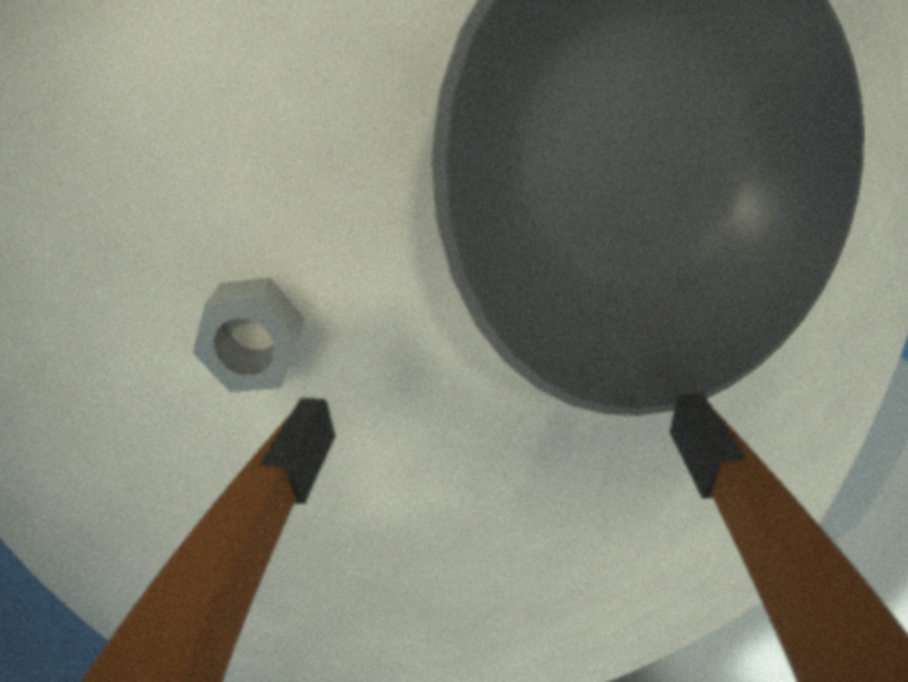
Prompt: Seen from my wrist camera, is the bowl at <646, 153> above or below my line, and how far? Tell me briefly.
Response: 58mm up in the tool frame.

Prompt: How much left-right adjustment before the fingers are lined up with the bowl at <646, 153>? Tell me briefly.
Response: 53mm to the right.

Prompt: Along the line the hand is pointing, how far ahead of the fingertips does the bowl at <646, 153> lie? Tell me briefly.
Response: 73mm along the approach axis.

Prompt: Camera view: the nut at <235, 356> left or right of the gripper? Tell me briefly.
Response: Easy: left.

